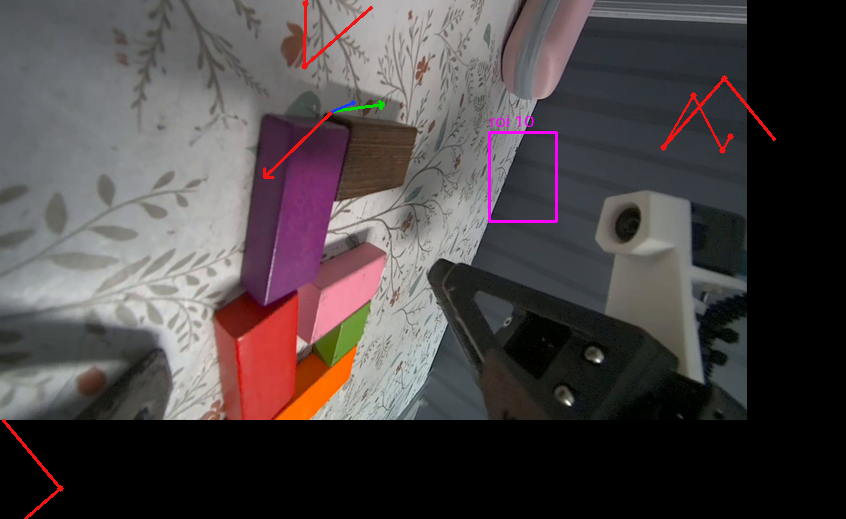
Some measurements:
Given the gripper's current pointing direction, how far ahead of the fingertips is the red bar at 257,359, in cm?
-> 1.3 centimeters
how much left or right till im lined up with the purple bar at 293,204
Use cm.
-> 1.1 centimeters to the left
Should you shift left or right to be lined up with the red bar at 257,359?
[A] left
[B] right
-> [A] left
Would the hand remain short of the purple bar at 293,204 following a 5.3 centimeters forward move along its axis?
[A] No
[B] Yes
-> [A] No
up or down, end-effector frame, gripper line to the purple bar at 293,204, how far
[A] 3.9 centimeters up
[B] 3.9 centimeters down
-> [A] 3.9 centimeters up
